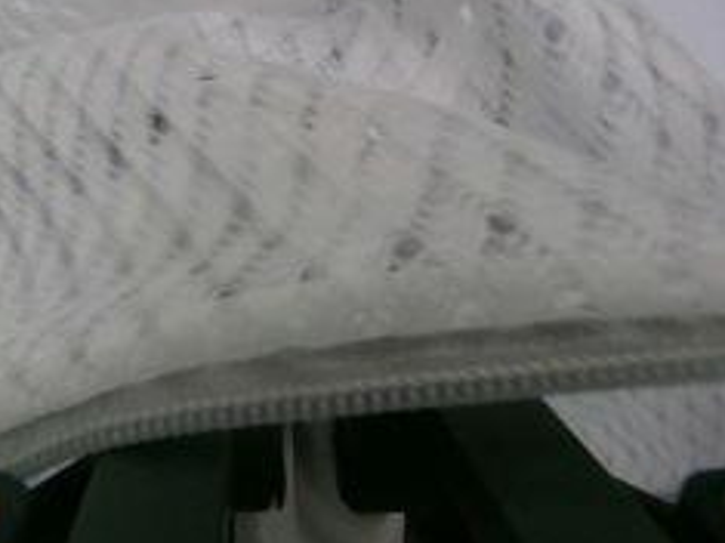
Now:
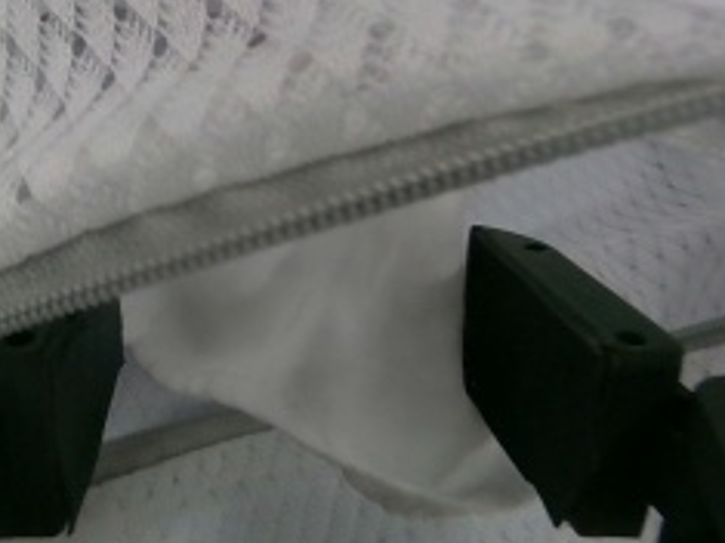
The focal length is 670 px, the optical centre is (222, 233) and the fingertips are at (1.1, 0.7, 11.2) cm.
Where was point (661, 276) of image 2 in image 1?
[691, 427]
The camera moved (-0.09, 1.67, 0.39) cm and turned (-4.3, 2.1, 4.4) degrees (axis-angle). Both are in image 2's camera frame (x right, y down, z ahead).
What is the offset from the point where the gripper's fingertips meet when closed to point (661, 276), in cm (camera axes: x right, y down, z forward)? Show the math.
Same point in image 1: (691, 427)
Lens distortion: small
Corrected for the turn = (691, 427) rotated by (4.3, -2.1, -4.4) degrees = (659, 336)
Disparity in y = 336 - 276 = 60 px
Pixels from centre = 336 - 233 = 103 px
Depth = (focal length · move down - pixels from centre · move ahead) / disparity = (670 · 1.67 - 103 · 0.39) / 60 = (1118.9 - 40.17) / 60 = 1078.73 / 60 = 18.0 cm
Right of the camera = (x - centre x) · depth / focal length = (661 - 222) · 18.0 / 670 = 11.8 cm
Down from the camera = (y - centre y) · depth / focal length = (276 - 233) · 18.0 / 670 = 1.2 cm
From the fingertips = (right, down, depth) - fingertips = (11.8, 1.2, 18.0) - (1.1, 0.7, 11.2) = (10.7, 0.5, 6.8) cm
Between the fingers? no
